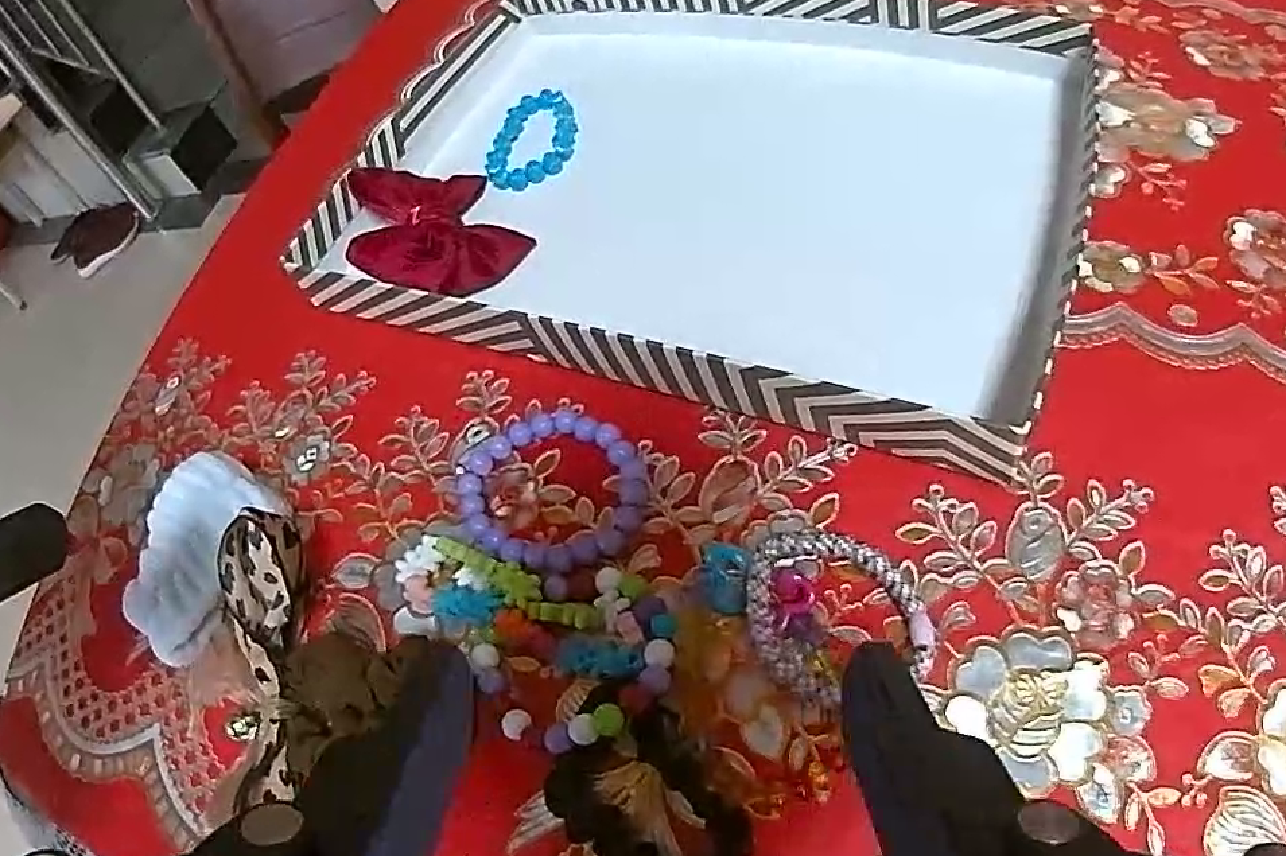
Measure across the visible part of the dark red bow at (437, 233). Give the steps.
Actual size: about 6.9 cm
Endpoints: (378, 229), (534, 240)
Size in the image = sqrt((534 - 378)^2 + (240 - 229)^2) = 156 px
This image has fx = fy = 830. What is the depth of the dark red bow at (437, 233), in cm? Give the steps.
Distance = focal length * actual size / size in the image = 830 * 6.9 / 156 = 36.7 cm
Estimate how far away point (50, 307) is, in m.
2.009
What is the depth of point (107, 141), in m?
1.866
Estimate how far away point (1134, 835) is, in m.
0.189
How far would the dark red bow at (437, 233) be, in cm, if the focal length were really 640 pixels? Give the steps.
Distance = focal length * actual size / size in the image = 640 * 6.9 / 156 = 28.3 cm
